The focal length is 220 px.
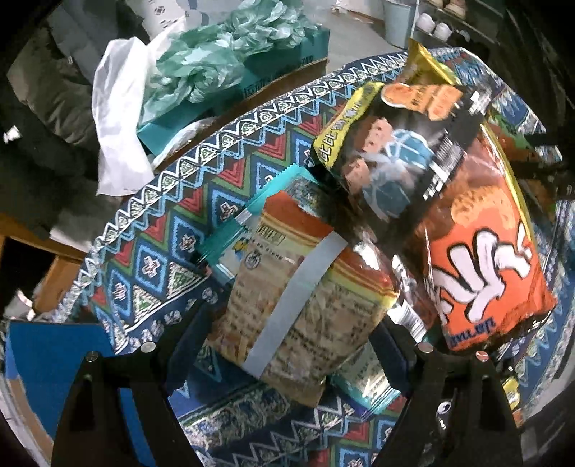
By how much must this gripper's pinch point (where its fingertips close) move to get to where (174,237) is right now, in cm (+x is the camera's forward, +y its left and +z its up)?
(1.3, 8.0, 3.8)

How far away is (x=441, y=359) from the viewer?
0.187ft

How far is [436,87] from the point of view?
2.37 inches

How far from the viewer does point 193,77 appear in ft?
0.558

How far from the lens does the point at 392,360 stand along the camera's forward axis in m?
0.071

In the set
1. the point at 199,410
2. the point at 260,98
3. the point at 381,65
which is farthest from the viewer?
the point at 260,98

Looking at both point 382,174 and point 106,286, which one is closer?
point 382,174

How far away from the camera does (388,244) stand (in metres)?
0.077

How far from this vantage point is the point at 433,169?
0.061 metres

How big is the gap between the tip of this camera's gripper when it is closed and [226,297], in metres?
0.038

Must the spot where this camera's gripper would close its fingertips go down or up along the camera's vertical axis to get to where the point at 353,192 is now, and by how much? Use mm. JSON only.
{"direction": "up", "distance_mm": 56}

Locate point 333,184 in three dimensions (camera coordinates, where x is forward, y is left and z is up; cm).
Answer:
(14.2, -3.2, 3.9)

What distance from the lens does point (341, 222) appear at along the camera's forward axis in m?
0.130

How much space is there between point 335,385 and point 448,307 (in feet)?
0.274

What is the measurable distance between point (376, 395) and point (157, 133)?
332mm

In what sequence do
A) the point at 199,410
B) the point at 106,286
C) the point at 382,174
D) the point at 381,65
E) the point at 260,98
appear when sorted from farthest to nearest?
1. the point at 260,98
2. the point at 381,65
3. the point at 106,286
4. the point at 199,410
5. the point at 382,174

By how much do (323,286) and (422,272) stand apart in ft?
0.251

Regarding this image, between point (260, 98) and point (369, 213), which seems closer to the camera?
point (369, 213)

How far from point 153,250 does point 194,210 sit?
0.142ft

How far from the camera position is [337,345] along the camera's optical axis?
0.086 meters

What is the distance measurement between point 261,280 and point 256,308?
1.4cm

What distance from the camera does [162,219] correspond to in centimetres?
14.6

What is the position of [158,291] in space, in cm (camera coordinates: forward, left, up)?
(13.3, 8.9, -3.5)

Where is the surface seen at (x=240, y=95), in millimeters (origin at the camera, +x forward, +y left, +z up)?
(255, 64, 204)

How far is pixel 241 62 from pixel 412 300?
265mm

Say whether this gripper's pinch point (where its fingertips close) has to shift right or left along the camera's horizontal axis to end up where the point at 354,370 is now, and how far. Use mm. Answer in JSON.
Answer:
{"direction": "right", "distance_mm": 40}
